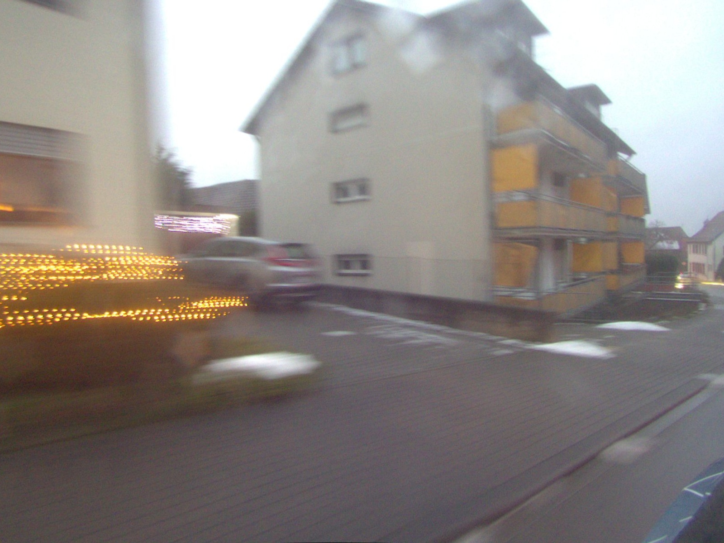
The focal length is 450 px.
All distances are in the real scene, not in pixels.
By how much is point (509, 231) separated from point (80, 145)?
11.8 m

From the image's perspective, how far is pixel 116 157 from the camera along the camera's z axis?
640cm

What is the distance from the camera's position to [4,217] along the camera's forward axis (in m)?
5.48

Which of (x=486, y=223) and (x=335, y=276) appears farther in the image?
(x=335, y=276)

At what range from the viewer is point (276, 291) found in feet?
31.8

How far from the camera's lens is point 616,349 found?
27.1ft

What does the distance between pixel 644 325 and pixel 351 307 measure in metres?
7.28

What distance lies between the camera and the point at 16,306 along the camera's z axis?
3182 millimetres

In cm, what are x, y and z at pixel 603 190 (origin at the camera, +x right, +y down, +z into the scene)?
(1229, -397, 2361)

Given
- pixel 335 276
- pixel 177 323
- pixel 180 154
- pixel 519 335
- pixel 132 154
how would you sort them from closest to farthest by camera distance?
pixel 177 323
pixel 132 154
pixel 180 154
pixel 519 335
pixel 335 276

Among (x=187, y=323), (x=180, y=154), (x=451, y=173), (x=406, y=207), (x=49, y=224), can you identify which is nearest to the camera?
(x=187, y=323)

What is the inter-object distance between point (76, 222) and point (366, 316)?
6060 millimetres

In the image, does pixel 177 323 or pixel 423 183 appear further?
pixel 423 183

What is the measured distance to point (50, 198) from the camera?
5.95 metres

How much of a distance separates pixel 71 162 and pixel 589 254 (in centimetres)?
2078

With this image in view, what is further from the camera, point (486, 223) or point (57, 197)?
point (486, 223)

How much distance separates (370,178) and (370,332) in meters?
9.81

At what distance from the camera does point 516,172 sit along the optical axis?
13922 mm

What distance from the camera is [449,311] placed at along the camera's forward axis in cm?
960

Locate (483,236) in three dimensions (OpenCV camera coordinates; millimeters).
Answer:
(3796, -1066, 14350)

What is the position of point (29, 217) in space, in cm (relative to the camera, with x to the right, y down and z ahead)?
(-438, -68, 568)

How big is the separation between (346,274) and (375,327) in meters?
9.36

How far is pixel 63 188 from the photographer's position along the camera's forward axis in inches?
237
